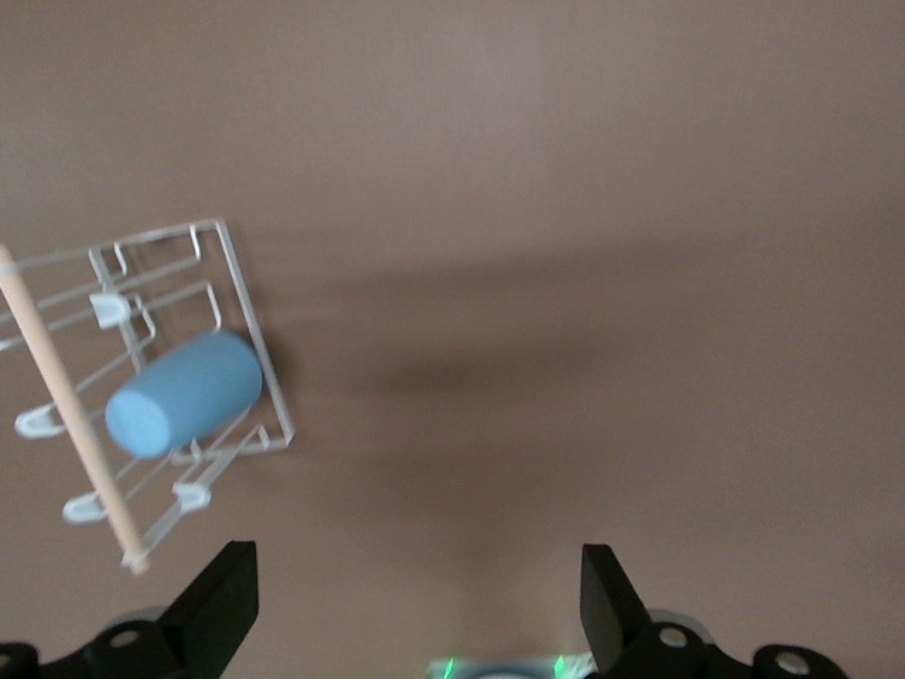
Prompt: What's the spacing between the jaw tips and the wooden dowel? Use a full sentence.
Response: The distance separating the wooden dowel from the fingertips is 330 mm.

